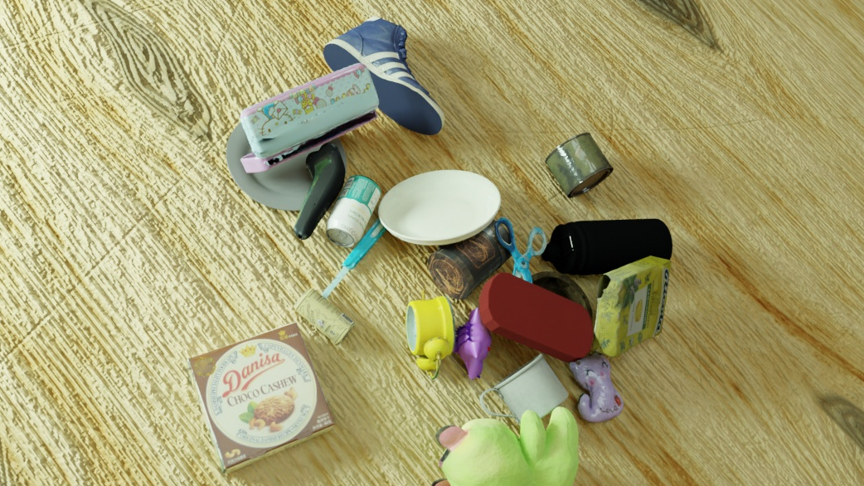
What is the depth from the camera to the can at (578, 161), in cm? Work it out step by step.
Opposite edges: (555, 180), (601, 150)
Physical size across the view ~ 9.2 cm
Size in pixels = sqrt((601 - 555)**2 + (180 - 150)**2) = 55 px
Focal length ~ 760 px
Depth = focal length * physical size / size in pixels = 760 * 9.2 / 55 = 127.1 cm
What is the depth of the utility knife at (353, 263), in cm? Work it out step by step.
Opposite edges: (382, 224), (322, 296)
Physical size across the view ~ 13.5 cm
Size in pixels = sqrt((382 - 322)**2 + (296 - 224)**2) = 94 px
Depth = focal length * physical size / size in pixels = 760 * 13.5 / 94 = 109.1 cm
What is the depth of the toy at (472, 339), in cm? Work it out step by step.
Opposite edges: (476, 308), (471, 379)
Physical size across the view ~ 10.0 cm
Size in pixels = sqrt((476 - 471)**2 + (379 - 308)**2) = 71 px
Depth = focal length * physical size / size in pixels = 760 * 10.0 / 71 = 107.0 cm
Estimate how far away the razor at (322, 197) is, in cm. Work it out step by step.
Opposite edges: (325, 144), (308, 237)
Physical size across the view ~ 13.8 cm
Size in pixels = sqrt((325 - 308)**2 + (237 - 144)**2) = 95 px
Depth = focal length * physical size / size in pixels = 760 * 13.8 / 95 = 110.4 cm
